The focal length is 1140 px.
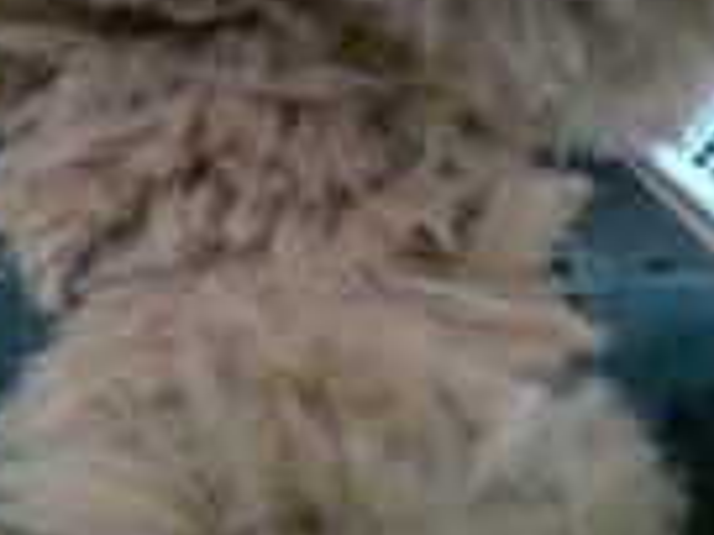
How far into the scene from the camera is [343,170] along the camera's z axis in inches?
3.14

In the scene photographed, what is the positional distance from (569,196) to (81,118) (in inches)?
1.41

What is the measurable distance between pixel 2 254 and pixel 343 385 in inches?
0.99

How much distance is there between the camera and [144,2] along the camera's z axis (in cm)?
7.7

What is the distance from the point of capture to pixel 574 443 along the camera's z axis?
0.074m

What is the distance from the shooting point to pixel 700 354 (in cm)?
8.0

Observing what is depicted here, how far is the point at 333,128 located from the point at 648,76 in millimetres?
23

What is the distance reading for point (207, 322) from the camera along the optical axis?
0.241 feet

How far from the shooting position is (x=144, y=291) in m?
0.076

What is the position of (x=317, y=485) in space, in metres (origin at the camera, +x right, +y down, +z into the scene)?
(-0.003, 0.013, 0.068)

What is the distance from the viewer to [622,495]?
0.241 feet

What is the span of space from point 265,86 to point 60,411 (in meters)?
0.027

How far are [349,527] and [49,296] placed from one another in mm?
25

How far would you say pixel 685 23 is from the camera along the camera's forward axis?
80mm

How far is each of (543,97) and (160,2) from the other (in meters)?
0.028

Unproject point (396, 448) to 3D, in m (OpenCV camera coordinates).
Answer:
(0.002, 0.011, 0.070)

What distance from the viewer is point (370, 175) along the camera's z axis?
0.081 m

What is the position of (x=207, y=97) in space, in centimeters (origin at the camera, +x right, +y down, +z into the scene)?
(-1.1, -1.2, 8.0)
